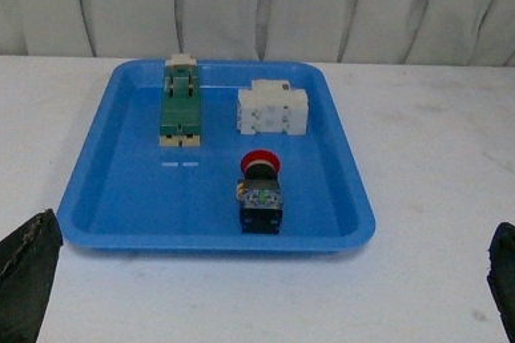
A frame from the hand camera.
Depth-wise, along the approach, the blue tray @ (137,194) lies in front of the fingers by 31.6 cm.
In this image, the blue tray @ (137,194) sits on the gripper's left.
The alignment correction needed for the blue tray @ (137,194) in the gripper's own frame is 8.5 cm to the left and 25.4 cm down.
